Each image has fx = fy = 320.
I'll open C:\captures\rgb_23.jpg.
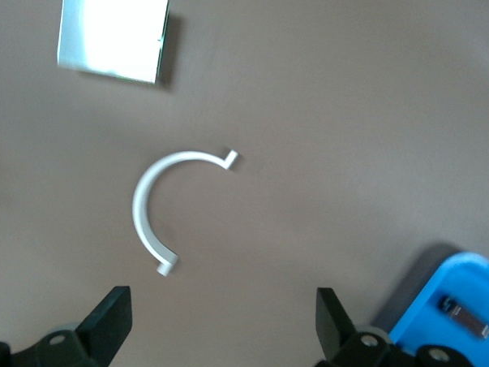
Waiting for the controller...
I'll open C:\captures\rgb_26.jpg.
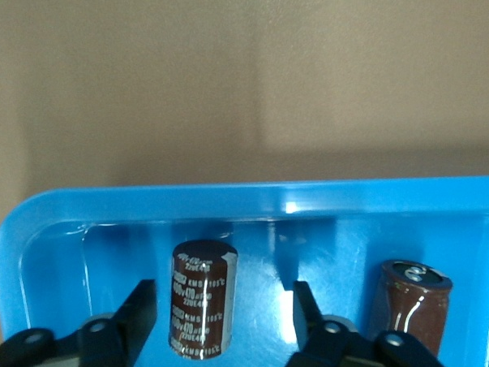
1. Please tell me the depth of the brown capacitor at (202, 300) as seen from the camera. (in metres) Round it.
0.13 metres
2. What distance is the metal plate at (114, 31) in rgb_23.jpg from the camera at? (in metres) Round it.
0.38 metres
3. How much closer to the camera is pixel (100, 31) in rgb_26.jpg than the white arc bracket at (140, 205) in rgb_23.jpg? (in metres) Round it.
0.29 metres
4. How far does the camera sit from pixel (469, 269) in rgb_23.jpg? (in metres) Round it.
0.42 metres
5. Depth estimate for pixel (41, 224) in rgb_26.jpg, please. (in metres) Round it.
0.12 metres
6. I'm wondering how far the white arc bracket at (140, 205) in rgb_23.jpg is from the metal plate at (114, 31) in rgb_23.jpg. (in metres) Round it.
0.22 metres
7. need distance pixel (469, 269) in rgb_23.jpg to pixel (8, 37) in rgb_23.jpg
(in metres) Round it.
0.71 metres
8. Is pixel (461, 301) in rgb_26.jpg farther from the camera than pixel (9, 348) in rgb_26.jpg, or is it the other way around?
pixel (461, 301) in rgb_26.jpg
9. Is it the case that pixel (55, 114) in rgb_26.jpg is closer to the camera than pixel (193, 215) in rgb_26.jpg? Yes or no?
no
